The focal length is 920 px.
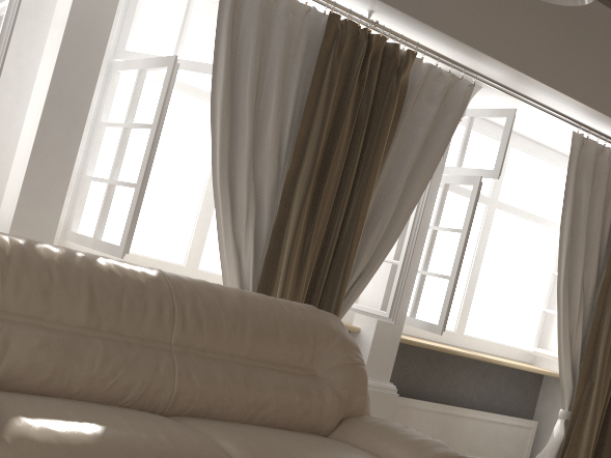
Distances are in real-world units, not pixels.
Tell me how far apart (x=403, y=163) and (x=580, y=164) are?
4.57 ft

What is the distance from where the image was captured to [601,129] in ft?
18.1

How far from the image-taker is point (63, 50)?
3.92 metres

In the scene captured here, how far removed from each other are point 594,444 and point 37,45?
3.99 meters

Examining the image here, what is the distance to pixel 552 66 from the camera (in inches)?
193

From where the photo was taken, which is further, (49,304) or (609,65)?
(609,65)

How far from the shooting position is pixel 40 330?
110 inches

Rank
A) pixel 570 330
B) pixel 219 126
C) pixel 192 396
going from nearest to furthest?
pixel 192 396
pixel 219 126
pixel 570 330

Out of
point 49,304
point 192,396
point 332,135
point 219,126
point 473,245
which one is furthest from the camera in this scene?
point 473,245

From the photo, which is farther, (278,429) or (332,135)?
(332,135)

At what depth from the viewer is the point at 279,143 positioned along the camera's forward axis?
13.7 ft

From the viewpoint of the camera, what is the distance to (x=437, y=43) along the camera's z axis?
4.62 metres

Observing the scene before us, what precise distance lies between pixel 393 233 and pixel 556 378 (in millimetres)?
2450

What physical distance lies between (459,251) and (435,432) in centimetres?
133

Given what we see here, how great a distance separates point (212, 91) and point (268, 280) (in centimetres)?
87

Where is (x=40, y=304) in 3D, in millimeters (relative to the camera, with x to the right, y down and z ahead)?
(-817, 232, 2822)

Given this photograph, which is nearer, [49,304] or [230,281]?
[49,304]

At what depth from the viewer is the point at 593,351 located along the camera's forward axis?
553 cm

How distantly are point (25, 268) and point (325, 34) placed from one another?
1.92 metres

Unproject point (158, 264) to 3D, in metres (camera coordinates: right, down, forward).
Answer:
(-0.77, 0.19, 4.81)

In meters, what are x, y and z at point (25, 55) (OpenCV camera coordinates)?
(-1.28, -0.79, 4.19)

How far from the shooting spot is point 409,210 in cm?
465

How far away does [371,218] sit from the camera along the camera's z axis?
15.0 ft
